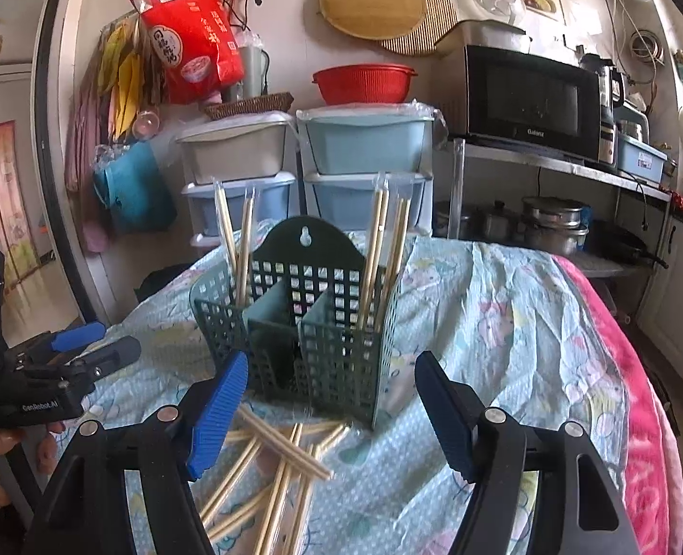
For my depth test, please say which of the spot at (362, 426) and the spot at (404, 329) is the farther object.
spot at (404, 329)
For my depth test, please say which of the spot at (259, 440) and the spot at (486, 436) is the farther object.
spot at (259, 440)
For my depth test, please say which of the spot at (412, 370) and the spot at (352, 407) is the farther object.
spot at (412, 370)
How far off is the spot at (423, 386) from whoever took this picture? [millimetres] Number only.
101
